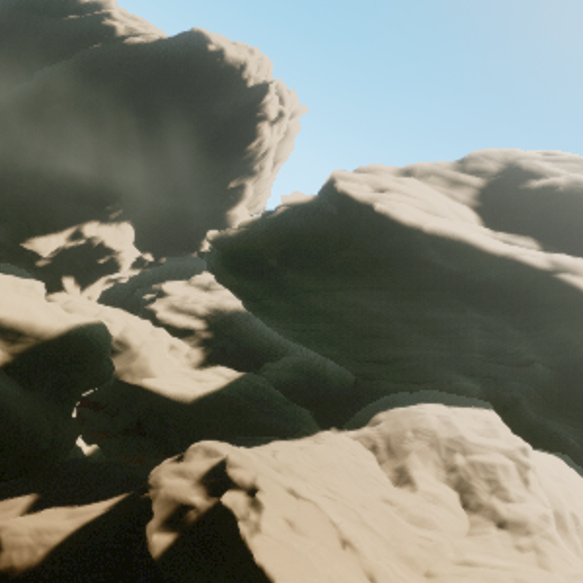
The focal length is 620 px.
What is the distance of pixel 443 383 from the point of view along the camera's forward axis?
33.0 meters

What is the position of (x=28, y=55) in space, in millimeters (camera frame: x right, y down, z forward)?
(-25236, -23001, 60125)

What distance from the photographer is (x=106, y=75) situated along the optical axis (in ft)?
171

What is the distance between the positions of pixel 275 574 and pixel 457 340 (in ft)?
65.6

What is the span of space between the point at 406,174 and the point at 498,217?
197 inches

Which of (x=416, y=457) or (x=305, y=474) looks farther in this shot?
(x=416, y=457)

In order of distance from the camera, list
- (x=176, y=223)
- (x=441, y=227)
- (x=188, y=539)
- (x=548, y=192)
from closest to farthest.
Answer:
(x=188, y=539) → (x=441, y=227) → (x=548, y=192) → (x=176, y=223)

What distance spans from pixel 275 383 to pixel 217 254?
1068cm

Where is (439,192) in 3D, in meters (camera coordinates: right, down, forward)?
(7.20, -4.87, 29.26)

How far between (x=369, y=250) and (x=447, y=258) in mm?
3130

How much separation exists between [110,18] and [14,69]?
34.0ft

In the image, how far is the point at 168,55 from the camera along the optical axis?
5315 centimetres

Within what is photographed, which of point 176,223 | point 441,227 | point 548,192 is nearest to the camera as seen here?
point 441,227

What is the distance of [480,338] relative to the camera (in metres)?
28.2

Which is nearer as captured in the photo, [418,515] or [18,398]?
[418,515]

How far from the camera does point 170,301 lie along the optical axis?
2101 inches

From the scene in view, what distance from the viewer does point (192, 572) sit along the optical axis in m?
11.3

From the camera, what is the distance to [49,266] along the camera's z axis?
4976cm

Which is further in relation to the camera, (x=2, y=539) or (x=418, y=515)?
(x=418, y=515)

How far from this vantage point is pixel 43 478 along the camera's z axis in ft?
50.3

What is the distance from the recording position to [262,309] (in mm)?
29852

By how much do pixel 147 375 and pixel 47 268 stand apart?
12.6 metres

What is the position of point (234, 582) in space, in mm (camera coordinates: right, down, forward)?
(-887, 4766, 11105)
